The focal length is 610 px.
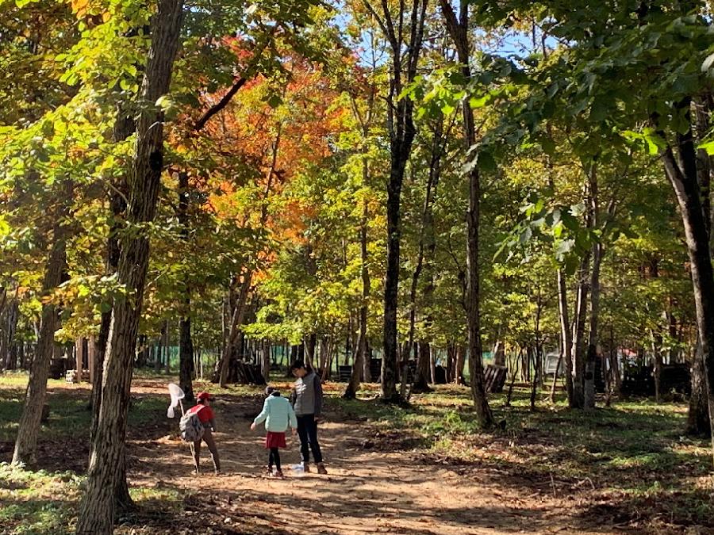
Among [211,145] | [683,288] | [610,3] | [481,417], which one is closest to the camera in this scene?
[610,3]

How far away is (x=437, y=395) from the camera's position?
2439cm

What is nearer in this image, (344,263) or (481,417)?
(481,417)

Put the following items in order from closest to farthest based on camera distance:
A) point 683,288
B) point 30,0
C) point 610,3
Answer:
point 610,3, point 30,0, point 683,288

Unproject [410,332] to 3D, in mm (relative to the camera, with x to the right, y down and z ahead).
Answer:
(1654, 2010, 18828)

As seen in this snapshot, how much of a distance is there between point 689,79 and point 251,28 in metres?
5.48

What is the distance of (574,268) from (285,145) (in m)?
22.4

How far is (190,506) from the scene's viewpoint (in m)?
6.93

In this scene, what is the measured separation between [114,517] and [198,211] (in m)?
3.60

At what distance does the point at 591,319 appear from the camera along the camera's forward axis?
17.4m

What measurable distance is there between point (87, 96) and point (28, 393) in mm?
6516

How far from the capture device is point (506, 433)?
1302 centimetres

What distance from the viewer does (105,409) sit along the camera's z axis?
5215 millimetres

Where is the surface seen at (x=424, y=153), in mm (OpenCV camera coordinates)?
(2534, -4267, 22766)

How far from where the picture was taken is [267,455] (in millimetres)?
11953

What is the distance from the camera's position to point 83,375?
31781mm

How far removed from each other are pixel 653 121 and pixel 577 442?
8.81 metres

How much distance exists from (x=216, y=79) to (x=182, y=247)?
6.33 ft

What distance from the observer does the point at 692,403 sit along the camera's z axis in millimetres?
12414

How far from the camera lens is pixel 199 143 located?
7.67 m

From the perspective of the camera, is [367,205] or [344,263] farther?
[344,263]

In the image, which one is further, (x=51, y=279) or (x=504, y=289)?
(x=504, y=289)

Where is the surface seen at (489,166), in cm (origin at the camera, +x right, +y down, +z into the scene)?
(79, -60, 360)
